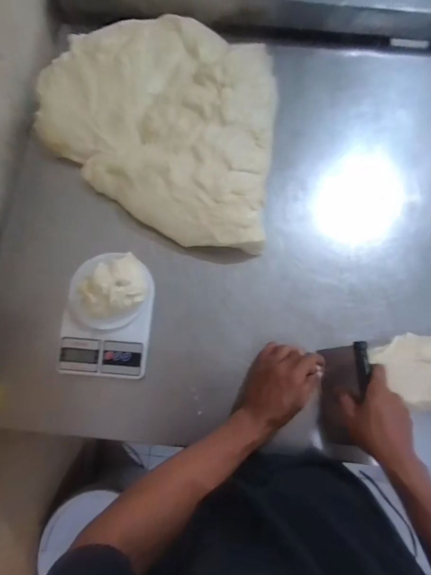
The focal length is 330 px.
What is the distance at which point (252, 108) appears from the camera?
646 mm

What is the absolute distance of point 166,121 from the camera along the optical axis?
64.4 cm

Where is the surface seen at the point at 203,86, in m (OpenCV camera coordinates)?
(-0.023, -0.390, 0.650)

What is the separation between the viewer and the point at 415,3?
0.719 m

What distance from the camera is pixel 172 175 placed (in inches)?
23.69

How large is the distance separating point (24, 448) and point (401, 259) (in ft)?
3.141

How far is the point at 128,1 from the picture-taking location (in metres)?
0.787

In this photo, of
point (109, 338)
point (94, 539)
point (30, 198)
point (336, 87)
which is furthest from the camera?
point (336, 87)

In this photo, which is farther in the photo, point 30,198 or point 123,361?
point 30,198

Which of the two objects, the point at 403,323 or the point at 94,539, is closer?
the point at 94,539

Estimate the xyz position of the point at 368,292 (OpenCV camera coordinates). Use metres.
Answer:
(0.286, 0.009, 0.625)

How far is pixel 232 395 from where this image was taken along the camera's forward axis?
57.8cm

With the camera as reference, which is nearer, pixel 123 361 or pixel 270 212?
pixel 123 361

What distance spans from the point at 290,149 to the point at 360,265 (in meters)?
0.279

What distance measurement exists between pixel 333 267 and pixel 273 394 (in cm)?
27.7

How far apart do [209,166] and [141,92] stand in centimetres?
22.0

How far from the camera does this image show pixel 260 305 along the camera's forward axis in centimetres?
62.4

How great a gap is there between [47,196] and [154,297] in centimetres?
29.4

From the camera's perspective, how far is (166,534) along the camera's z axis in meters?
0.350

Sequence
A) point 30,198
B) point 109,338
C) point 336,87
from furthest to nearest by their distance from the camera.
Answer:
point 336,87 > point 30,198 > point 109,338

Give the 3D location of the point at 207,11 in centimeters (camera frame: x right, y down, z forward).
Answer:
(-1.9, -64.8, 78.4)

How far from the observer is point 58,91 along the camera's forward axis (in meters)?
0.663

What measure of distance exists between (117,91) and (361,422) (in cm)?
72.9
